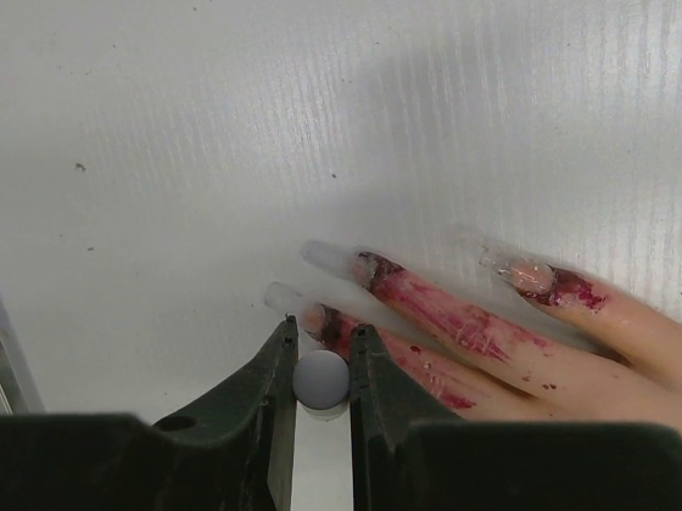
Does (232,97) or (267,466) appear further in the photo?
(232,97)

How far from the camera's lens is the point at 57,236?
173 mm

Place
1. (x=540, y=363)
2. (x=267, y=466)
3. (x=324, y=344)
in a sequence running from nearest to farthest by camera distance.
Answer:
(x=267, y=466), (x=540, y=363), (x=324, y=344)

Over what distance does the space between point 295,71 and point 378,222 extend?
5.4 cm

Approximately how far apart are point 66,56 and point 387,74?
0.10m

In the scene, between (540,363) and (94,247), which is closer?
(540,363)

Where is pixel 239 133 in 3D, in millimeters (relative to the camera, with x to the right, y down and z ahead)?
(-33, -40, 157)

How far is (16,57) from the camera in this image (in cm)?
15.9

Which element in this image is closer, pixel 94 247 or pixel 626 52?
pixel 626 52

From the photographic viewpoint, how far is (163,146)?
0.16 metres

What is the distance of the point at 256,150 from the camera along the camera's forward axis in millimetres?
158

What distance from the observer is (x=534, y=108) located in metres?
0.15

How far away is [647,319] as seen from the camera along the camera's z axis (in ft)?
0.47

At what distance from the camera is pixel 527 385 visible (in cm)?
13.8

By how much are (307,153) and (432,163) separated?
0.04 meters

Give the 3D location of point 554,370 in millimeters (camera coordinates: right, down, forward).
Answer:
(63, 34, 136)

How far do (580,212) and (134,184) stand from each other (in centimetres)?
14.9

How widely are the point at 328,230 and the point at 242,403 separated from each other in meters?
0.09

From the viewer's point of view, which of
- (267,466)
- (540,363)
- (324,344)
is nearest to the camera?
(267,466)

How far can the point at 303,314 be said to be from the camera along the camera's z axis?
0.17 m

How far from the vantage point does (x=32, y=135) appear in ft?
0.54

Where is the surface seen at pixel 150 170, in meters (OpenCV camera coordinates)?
(-0.064, -0.029, 0.163)

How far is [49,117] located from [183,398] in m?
0.11
